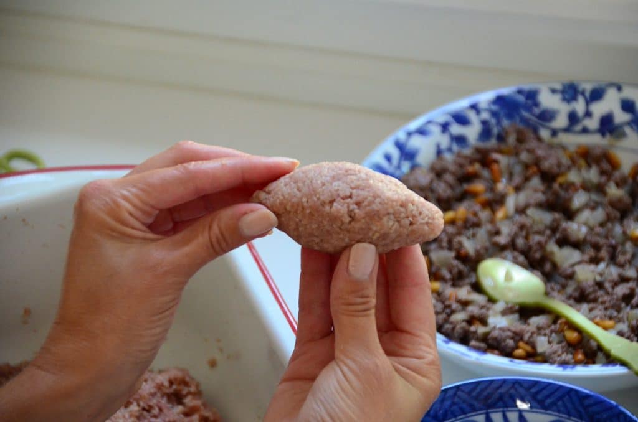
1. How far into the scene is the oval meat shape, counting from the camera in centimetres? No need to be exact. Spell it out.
forty-seven centimetres
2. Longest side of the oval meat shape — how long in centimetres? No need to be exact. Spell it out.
nine centimetres
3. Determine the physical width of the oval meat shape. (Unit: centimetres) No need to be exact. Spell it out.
four centimetres
